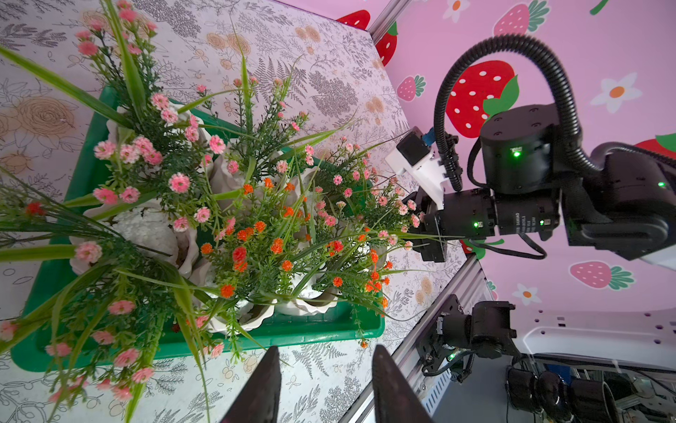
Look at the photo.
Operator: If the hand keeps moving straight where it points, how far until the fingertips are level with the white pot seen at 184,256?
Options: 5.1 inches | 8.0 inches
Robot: 5.1 inches
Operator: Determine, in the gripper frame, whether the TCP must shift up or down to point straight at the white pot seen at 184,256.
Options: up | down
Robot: down
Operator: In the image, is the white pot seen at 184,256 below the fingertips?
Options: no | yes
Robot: no
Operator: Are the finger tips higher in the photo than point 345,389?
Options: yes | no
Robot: yes
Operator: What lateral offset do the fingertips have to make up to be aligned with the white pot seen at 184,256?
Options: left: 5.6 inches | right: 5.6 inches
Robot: left: 5.6 inches
